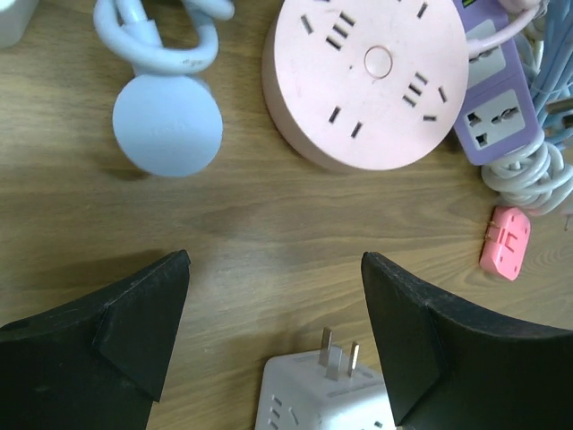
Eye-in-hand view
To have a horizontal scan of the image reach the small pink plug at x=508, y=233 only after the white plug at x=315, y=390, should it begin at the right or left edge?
left

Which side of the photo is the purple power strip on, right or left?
right

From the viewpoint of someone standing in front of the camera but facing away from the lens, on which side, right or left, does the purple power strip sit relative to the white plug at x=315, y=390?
right

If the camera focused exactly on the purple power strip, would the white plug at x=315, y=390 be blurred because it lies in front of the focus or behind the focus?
in front of the focus

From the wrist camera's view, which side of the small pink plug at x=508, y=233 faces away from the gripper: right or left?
right

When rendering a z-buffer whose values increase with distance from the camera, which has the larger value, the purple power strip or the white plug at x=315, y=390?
the purple power strip

